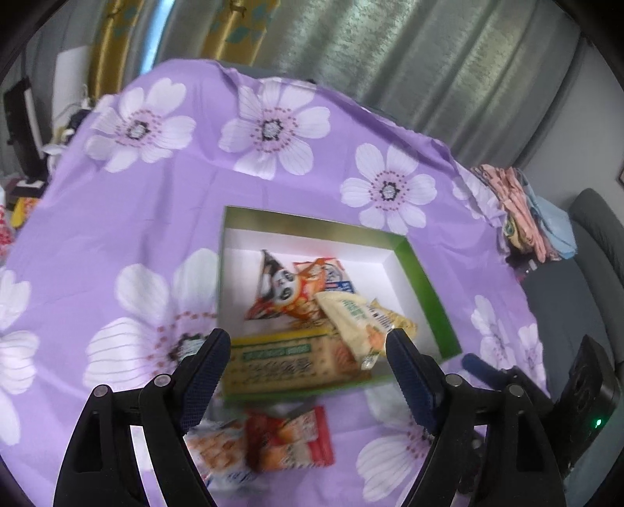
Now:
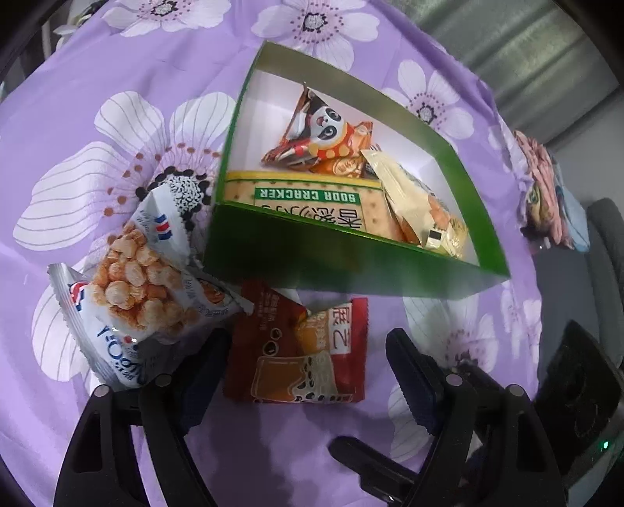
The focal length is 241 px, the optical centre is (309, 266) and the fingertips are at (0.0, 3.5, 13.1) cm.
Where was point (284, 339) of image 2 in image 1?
[272, 438]
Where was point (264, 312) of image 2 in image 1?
[259, 427]
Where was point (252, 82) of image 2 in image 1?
[226, 240]
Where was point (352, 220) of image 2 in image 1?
[306, 365]
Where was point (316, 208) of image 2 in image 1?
[282, 362]
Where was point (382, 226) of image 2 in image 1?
[327, 364]
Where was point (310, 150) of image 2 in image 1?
[276, 309]
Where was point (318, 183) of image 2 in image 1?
[282, 341]
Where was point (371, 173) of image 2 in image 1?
[324, 313]
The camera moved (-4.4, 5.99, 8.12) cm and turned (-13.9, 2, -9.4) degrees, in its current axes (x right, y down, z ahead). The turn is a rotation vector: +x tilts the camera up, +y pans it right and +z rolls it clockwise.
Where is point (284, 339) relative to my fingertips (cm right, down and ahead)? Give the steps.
In image 1: (272, 438)
Lens distortion: too large to triangulate
Depth by eye ≈ 11.0 cm
Right of the camera = (x − centre x) × depth ÷ focal length = (284 − 309) × 11.0 ÷ 241 = -1.1 cm
Down from the camera = (y − centre y) × depth ÷ focal length = (339 − 266) × 11.0 ÷ 241 = 3.3 cm
From the fingertips = (right, down, depth) − fingertips = (-1.1, 3.3, 11.0) − (0.0, 3.5, 13.1) = (-1.1, -0.2, -2.1) cm
Would the fingertips close on that exact spot? yes
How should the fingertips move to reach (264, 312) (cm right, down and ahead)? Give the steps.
In image 1: (259, 427)
Lens distortion: too large to triangulate
Depth by eye ≈ 11.1 cm
Right of the camera = (x − centre x) × depth ÷ focal length = (264 − 309) × 11.1 ÷ 241 = -2.1 cm
Down from the camera = (y − centre y) × depth ÷ focal length = (312 − 266) × 11.1 ÷ 241 = 2.1 cm
From the fingertips = (right, down, depth) − fingertips = (-2.1, 2.1, 11.1) − (0.0, 3.5, 13.1) = (-2.1, -1.4, -2.0) cm
Would the fingertips close on that exact spot? maybe
